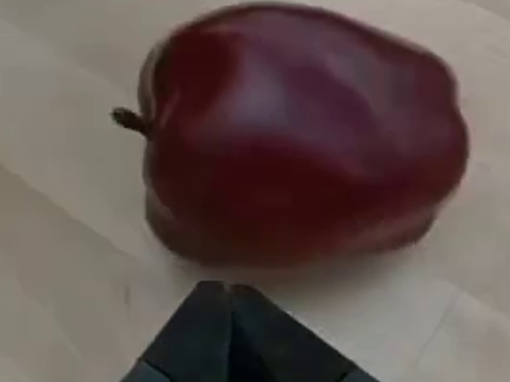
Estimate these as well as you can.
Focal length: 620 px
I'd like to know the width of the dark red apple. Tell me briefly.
Somewhere near 0.082 m.
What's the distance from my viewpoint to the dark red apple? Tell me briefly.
0.149 m or so.
